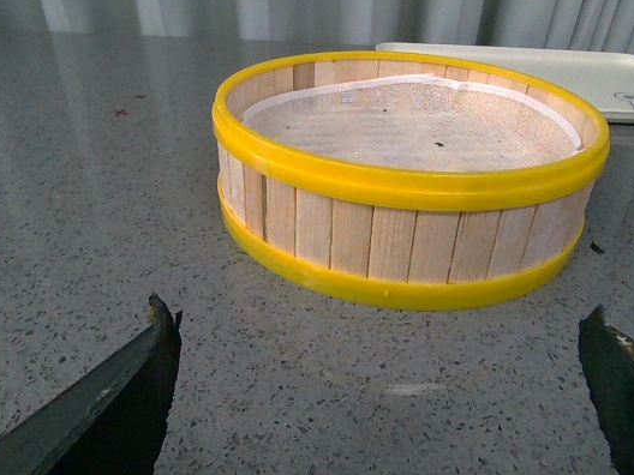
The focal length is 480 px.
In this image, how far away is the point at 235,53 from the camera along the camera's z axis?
26.06 inches

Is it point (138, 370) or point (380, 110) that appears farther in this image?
point (380, 110)

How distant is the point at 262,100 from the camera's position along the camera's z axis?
0.320m

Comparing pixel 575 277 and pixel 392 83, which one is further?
pixel 392 83

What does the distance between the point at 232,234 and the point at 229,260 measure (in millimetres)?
20

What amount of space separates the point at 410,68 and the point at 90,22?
22.38 inches

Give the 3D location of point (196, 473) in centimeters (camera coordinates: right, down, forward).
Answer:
(-3.7, 7.2, 14.7)

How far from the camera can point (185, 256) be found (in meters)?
0.244

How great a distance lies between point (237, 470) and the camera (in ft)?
0.485

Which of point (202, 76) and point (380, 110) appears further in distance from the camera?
point (202, 76)

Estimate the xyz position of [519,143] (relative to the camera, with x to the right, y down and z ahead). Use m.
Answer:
(0.133, -0.062, 0.310)

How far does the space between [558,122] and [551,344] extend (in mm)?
161

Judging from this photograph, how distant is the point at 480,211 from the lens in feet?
0.617

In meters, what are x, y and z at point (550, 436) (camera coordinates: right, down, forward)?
(0.079, 0.067, 0.158)

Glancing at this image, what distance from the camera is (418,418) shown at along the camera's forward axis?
16.5 centimetres

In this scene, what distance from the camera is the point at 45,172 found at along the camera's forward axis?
0.320m

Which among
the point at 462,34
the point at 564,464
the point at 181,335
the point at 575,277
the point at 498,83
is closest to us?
the point at 564,464

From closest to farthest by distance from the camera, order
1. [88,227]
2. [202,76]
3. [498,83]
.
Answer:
1. [88,227]
2. [498,83]
3. [202,76]

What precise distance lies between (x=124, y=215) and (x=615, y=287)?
10.40 inches

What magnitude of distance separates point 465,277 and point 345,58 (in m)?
0.217

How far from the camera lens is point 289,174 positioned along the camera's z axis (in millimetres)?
198

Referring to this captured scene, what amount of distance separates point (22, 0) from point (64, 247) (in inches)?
25.87

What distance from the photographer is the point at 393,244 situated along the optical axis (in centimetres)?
19.7
